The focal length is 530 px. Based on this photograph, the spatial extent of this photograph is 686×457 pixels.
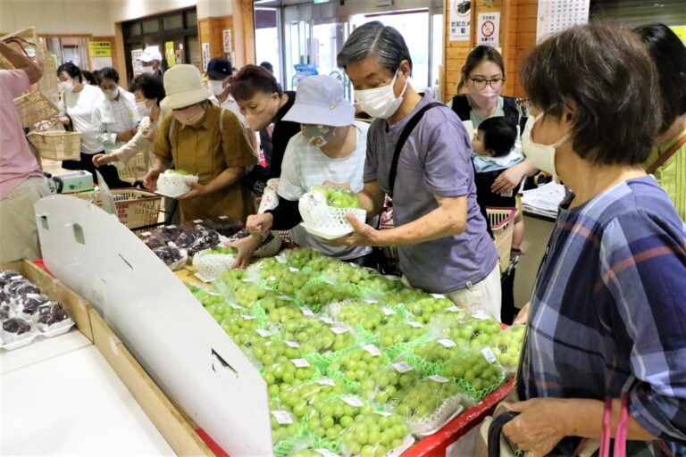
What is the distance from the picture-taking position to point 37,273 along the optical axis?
6.71 ft

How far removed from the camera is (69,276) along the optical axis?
188 centimetres

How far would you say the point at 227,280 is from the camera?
201 centimetres

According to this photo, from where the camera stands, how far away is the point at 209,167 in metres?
2.92

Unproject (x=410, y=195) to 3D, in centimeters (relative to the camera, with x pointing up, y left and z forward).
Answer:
(11, -23, 179)

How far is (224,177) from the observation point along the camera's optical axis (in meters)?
2.89

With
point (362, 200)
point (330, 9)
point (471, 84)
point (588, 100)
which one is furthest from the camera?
point (330, 9)

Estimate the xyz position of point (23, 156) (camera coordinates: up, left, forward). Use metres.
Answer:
(0.37, 1.65, 2.74)

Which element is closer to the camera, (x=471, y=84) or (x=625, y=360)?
(x=625, y=360)

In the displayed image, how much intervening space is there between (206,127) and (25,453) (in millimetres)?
1983

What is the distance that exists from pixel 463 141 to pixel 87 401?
1.31m

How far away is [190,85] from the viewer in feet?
9.29

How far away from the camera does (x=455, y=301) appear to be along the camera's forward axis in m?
1.89

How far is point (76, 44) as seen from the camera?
44.6 feet

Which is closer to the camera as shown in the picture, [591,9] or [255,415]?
[255,415]

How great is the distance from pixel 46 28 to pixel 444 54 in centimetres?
1067

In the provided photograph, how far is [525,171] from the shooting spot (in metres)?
2.90

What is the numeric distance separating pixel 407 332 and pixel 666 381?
0.83m

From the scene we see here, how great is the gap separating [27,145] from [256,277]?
5.37 ft

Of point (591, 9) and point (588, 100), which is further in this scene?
point (591, 9)

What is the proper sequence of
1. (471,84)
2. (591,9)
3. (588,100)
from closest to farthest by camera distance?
(588,100) < (471,84) < (591,9)

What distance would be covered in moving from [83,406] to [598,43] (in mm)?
1419

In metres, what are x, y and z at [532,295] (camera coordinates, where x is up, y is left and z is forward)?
(-0.13, -0.36, 1.01)
